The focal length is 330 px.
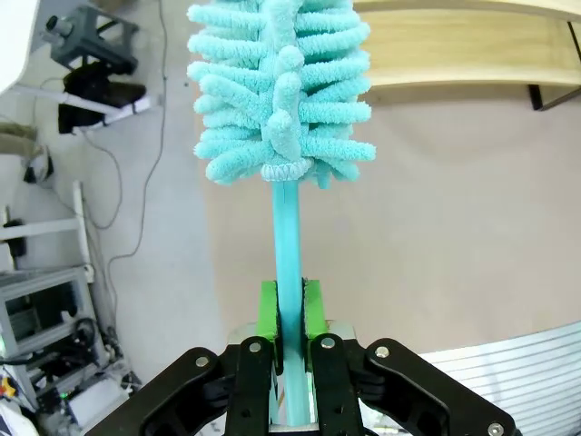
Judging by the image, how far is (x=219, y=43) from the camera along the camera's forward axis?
9.8cm

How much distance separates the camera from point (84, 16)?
1.097 meters

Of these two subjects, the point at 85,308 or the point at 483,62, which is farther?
the point at 85,308

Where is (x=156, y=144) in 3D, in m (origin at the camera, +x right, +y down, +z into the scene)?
(-0.688, -0.397, 1.555)

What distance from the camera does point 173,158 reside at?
5.063 feet

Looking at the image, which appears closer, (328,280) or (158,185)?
(328,280)

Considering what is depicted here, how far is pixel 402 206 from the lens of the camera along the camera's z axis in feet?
1.635

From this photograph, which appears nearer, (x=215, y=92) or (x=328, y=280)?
(x=215, y=92)

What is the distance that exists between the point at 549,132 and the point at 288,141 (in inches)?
22.46

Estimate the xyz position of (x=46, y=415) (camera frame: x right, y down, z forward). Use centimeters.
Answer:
(-129.6, 101.8, 117.1)

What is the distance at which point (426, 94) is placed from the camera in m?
0.472

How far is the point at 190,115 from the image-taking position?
4.958 ft

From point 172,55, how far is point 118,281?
50.08 inches

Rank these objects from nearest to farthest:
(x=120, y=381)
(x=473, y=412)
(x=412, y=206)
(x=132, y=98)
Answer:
(x=473, y=412) → (x=412, y=206) → (x=132, y=98) → (x=120, y=381)

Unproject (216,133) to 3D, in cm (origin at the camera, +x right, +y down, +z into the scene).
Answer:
(-2.7, -3.2, 11.3)

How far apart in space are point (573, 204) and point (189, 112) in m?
1.560

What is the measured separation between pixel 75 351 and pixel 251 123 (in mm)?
1973

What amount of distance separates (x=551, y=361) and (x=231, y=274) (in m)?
0.792

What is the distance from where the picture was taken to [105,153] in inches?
64.10

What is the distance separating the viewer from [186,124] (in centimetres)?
151.7

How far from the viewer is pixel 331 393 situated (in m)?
0.083

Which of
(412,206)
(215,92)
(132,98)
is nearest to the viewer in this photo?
(215,92)

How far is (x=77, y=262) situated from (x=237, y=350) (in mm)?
2069
